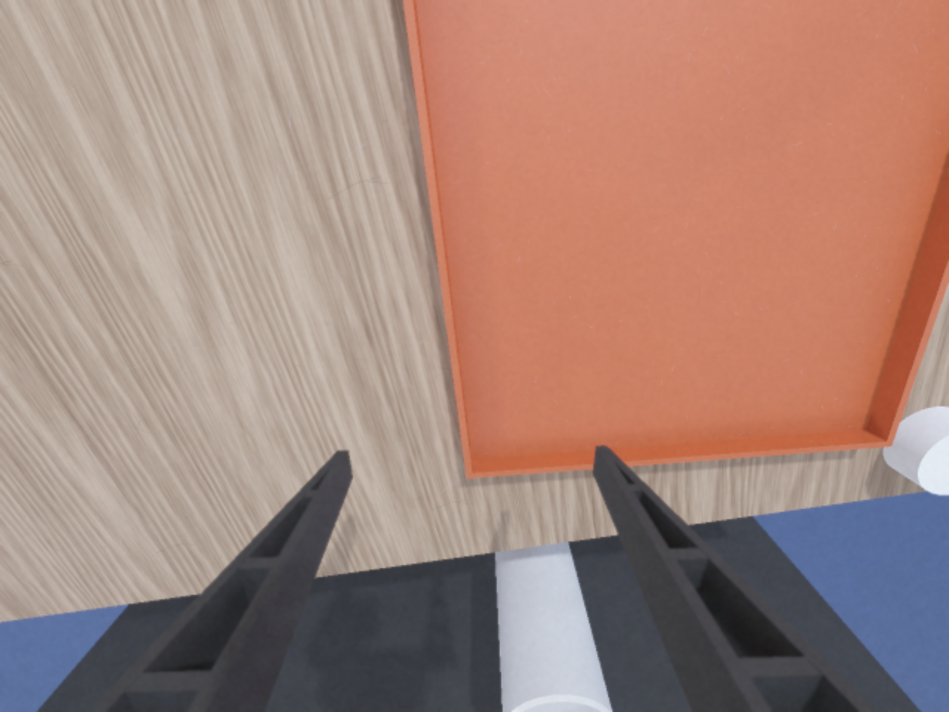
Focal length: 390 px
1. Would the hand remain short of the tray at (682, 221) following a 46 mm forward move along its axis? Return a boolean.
True
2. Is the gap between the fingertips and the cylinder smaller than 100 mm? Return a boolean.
False
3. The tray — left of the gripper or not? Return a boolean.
False
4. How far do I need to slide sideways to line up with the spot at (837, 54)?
Right 151 mm
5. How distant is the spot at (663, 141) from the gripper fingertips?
161 mm
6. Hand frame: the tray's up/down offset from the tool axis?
Up 78 mm
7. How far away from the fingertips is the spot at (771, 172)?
186 mm
